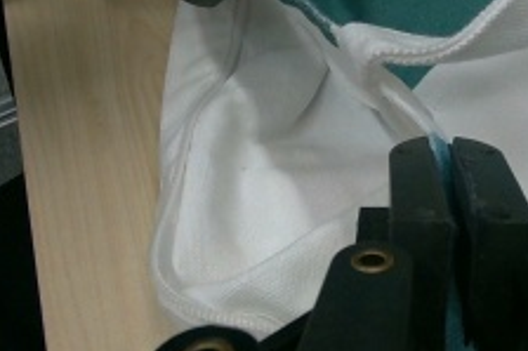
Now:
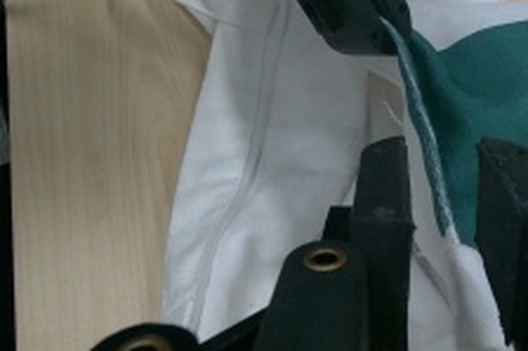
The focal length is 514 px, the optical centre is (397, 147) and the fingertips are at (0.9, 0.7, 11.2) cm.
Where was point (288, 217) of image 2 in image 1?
[264, 106]
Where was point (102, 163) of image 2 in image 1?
[102, 106]
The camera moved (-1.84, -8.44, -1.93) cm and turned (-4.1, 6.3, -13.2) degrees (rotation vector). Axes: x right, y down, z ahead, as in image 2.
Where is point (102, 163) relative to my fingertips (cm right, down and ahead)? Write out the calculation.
Match in image 1: (102, 106)
Lens distortion: small
Without the rotation = (102, 106) rotated by (4.1, -6.3, 13.2) degrees = (41, -15)
Disparity in y = -15 − 163 = -178 px
Pixels from centre = -15 − 147 = -162 px
Depth = (focal length × move down − pixels from centre × move ahead) ÷ disparity = (514 × (-8.44) − (-162) × (-1.93)) ÷ (-178) = (-4338.16 − 312.66) ÷ (-178) = -4650.82 ÷ (-178) = 26.1 cm
Right of the camera = (x − centre x) × depth ÷ focal length = (102 − 397) × 26.1 ÷ 514 = -15.0 cm
Down from the camera = (y − centre y) × depth ÷ focal length = (163 − 147) × 26.1 ÷ 514 = 0.8 cm
From the fingertips = (right, down, depth) − fingertips = (-15.0, 0.8, 26.1) − (0.9, 0.7, 11.2) = (-15.9, 0.1, 14.9) cm
Would closing now pinch that exact spot? no
